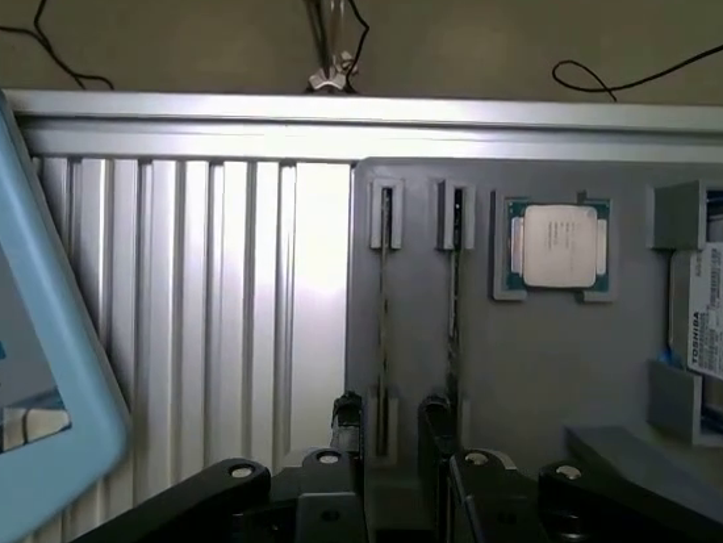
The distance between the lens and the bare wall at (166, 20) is 111.4 cm.
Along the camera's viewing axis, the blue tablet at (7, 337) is 24.6 cm out.
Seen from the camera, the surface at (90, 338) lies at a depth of 25.2 cm.
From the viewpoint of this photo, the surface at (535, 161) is 27.8 cm away.
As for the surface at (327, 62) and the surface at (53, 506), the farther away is the surface at (327, 62).
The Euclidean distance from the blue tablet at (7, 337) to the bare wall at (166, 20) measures 108.0 cm.
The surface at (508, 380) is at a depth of 27.9 cm.
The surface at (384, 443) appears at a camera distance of 26.1 cm.
